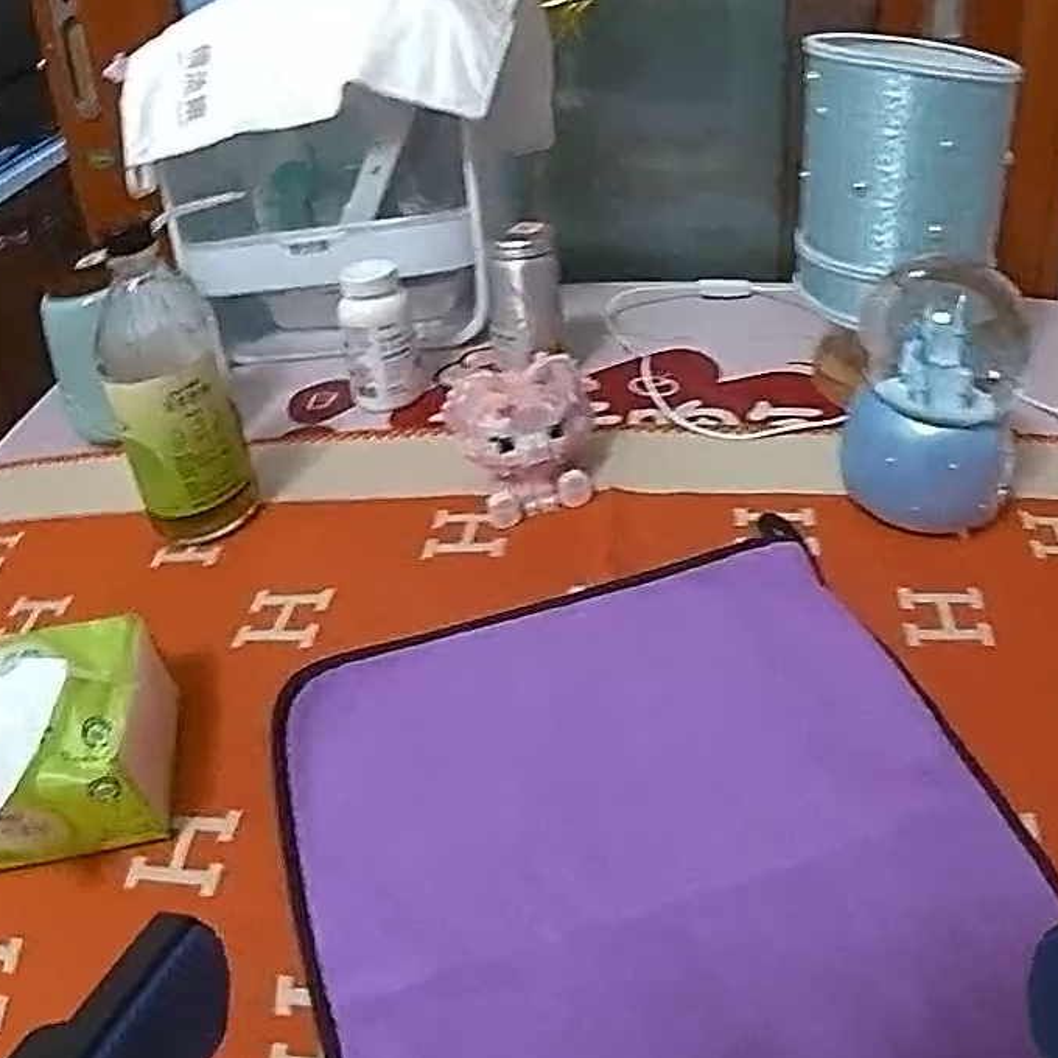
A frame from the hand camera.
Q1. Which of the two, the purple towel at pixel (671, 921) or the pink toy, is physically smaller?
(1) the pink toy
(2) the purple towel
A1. 1

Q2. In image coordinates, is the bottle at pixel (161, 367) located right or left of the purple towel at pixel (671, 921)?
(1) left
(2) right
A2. 1

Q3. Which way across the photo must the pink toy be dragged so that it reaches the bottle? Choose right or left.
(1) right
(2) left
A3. 2

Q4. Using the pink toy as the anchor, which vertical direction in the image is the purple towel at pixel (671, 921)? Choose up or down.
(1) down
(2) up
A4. 1

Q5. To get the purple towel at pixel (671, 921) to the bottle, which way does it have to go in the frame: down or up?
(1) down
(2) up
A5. 2

